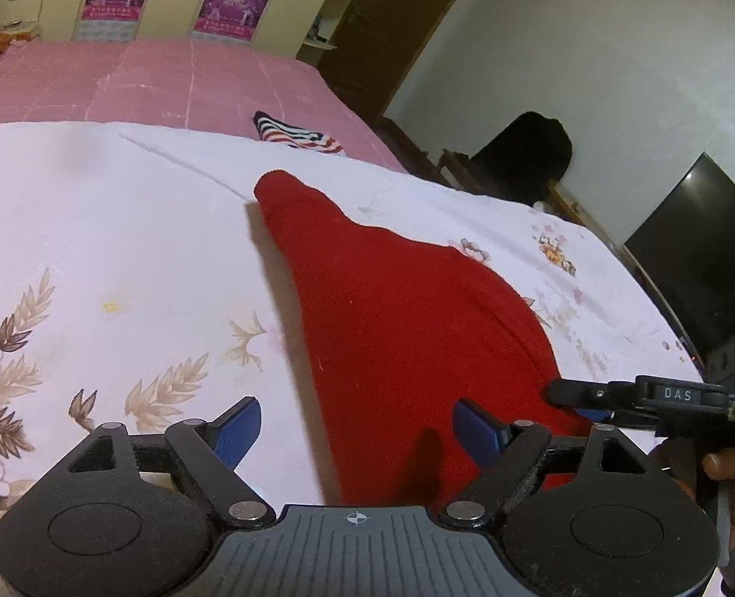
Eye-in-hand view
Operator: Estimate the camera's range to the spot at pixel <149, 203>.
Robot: Looks like 0.233 meters.
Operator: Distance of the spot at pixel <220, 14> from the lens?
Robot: I'd say 1.694 meters.
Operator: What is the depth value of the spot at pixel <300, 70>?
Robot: It's 1.584 meters away.
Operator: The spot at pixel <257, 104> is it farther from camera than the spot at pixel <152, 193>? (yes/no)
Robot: Yes
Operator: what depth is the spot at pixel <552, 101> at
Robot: I'd estimate 2.094 meters.
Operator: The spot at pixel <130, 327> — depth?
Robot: About 0.173 meters.
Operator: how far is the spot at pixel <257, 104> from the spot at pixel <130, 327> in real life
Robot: It comes to 1.084 meters.
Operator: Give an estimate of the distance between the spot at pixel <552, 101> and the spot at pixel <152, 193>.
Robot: About 2.694 meters.
